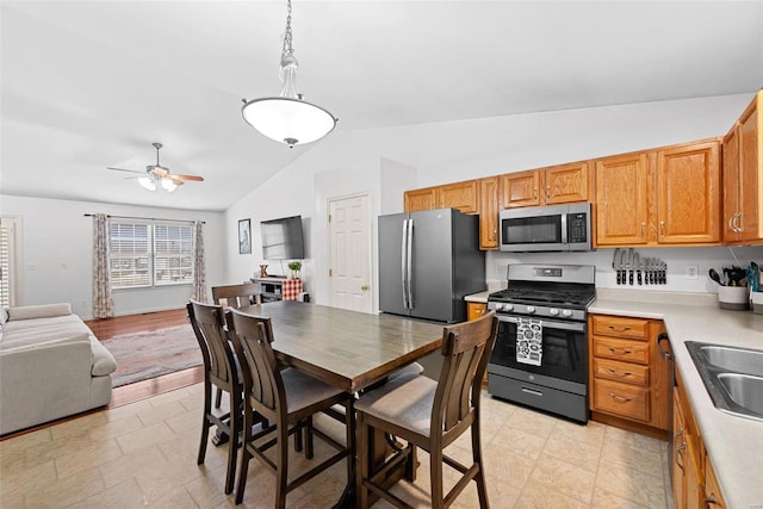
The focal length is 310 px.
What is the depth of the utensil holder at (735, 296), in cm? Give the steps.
Edge pixels: (717, 297), (749, 297)
Physical size ≈ 22.4 cm
Size in the image = 749 - 717 = 32 px
Distance from the camera = focal length * physical size / size in the image = 310 * 22.4 / 32 = 217.0 cm
